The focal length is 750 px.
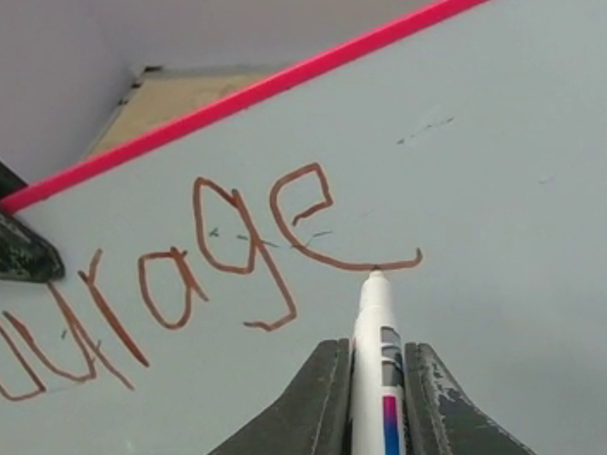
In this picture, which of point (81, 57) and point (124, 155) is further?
point (81, 57)

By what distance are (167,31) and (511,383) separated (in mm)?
736

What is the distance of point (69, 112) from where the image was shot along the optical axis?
0.934 metres

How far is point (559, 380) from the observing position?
246 mm

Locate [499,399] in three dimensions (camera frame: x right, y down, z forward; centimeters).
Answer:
(6.8, 6.0, 25.4)

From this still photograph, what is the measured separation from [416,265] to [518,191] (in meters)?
0.042

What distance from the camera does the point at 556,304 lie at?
9.44 inches

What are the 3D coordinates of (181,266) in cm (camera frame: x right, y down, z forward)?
(-4.2, 1.4, 26.8)

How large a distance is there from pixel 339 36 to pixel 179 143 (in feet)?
1.776

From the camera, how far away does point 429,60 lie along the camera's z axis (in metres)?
0.229

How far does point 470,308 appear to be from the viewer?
9.73 inches

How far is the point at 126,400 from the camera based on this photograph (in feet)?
0.952

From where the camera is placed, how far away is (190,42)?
0.888m

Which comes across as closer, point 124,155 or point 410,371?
point 410,371

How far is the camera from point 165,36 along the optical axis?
90.1cm

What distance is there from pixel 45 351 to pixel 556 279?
0.621 feet

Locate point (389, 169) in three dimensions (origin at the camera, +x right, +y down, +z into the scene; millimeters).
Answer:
(28, -19, 241)

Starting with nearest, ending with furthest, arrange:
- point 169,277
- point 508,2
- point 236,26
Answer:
point 508,2 → point 169,277 → point 236,26

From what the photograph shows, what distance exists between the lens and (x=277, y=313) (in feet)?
0.867

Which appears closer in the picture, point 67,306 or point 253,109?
point 253,109

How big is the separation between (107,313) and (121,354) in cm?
1.7

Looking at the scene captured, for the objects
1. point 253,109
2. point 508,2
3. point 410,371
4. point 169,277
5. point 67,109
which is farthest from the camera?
point 67,109

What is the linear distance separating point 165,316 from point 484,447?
7.77 inches
